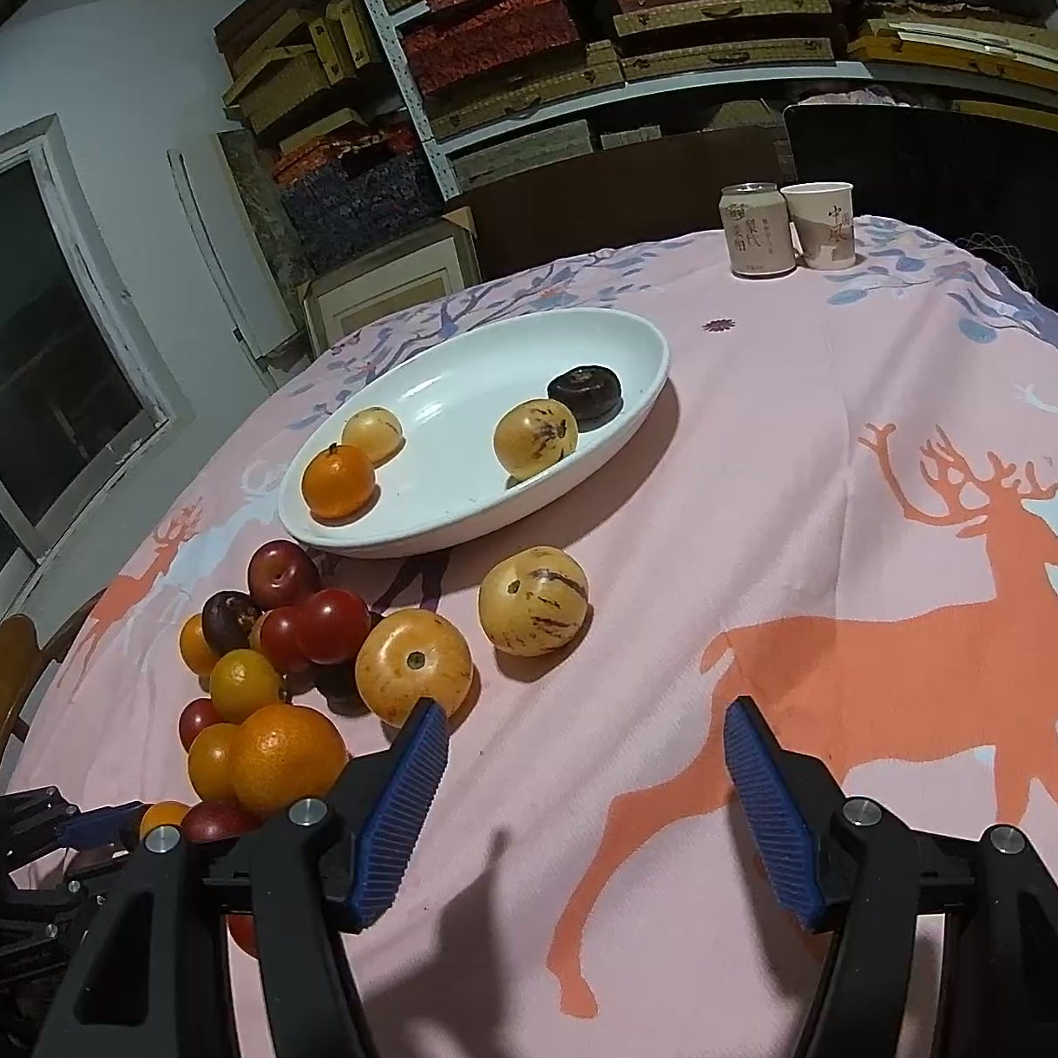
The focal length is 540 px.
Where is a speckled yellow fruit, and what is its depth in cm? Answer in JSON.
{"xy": [534, 600], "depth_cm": 17.8}
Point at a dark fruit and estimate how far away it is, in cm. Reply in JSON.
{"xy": [230, 615], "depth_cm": 22.9}
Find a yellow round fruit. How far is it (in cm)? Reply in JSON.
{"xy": [245, 682], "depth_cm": 19.5}
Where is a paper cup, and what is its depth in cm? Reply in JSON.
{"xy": [824, 216], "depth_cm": 37.9}
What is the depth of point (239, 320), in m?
1.258
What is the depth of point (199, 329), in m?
1.133
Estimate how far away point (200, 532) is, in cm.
37.9
